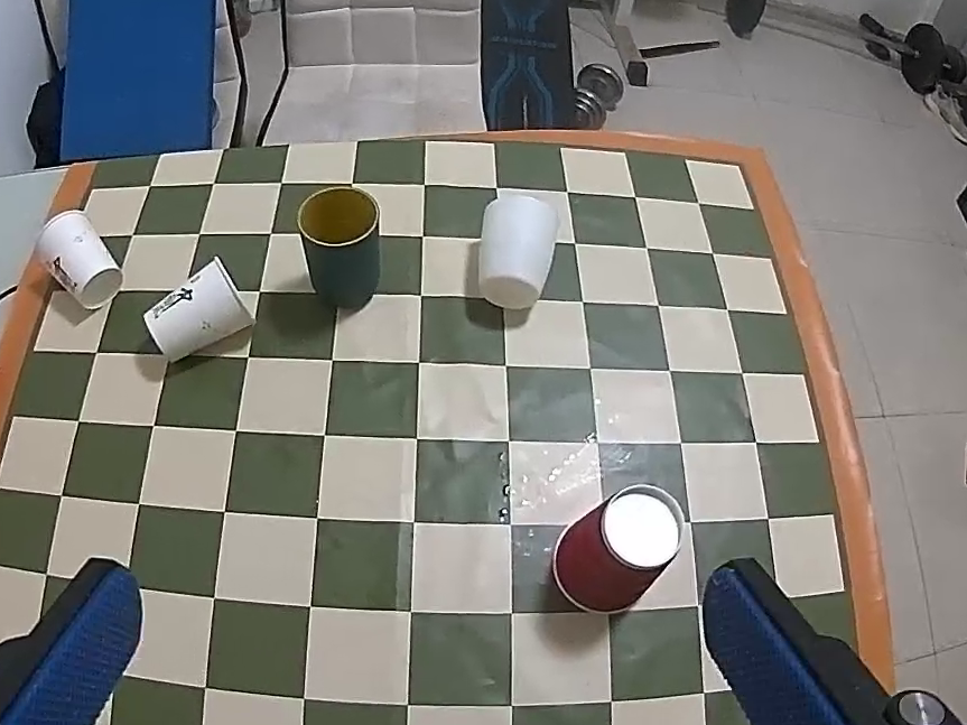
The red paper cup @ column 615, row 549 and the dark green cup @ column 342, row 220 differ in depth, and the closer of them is the red paper cup.
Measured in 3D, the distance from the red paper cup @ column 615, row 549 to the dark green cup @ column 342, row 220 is 381mm.
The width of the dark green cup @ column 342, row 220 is 68mm.
